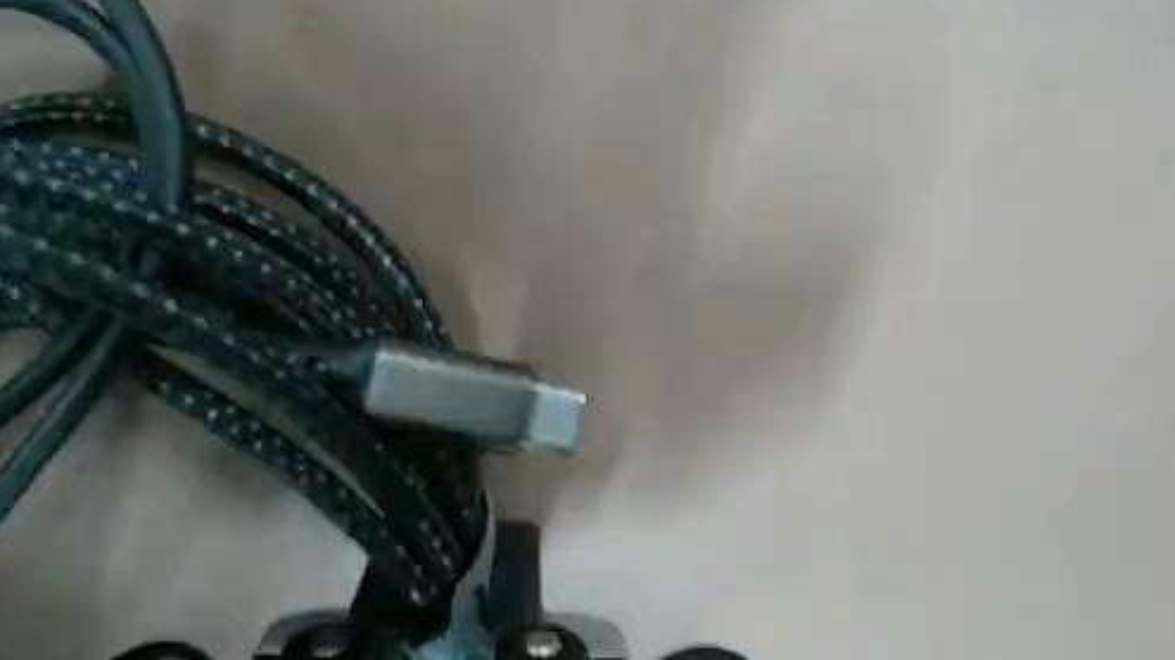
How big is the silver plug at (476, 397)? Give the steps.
Real size ≈ 2.8 cm
Opposite edges: (366, 371), (583, 424)
Size in pixels = √((583 - 366)² + (424 - 371)²) = 223 px
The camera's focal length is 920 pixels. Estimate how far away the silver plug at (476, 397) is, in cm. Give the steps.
Distance = focal length · real size / size in pixels = 920 · 2.8 / 223 = 11.6 cm
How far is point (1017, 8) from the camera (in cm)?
13.5
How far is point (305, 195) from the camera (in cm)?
13.4
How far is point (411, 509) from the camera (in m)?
0.122
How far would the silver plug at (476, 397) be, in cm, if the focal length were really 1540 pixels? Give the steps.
Distance = focal length · real size / size in pixels = 1540 · 2.8 / 223 = 19.3 cm
